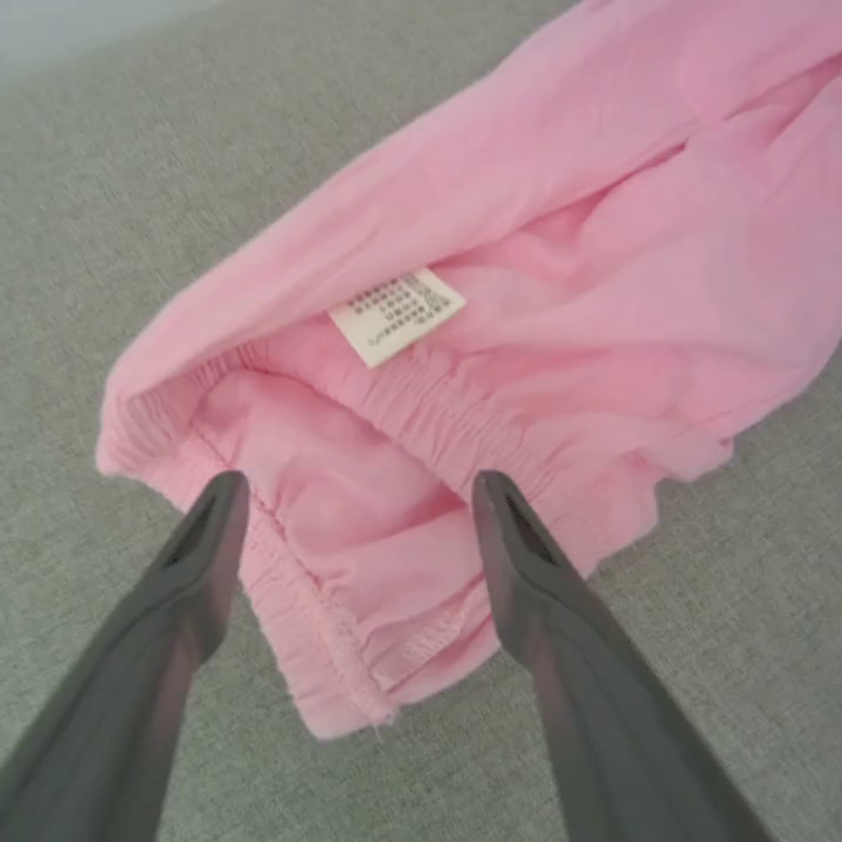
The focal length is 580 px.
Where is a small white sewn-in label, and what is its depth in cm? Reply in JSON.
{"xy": [398, 311], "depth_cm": 15.8}
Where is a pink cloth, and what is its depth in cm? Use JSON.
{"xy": [678, 191], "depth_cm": 17.6}
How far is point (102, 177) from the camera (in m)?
0.220
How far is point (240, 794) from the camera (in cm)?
14.5
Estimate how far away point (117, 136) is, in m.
0.228
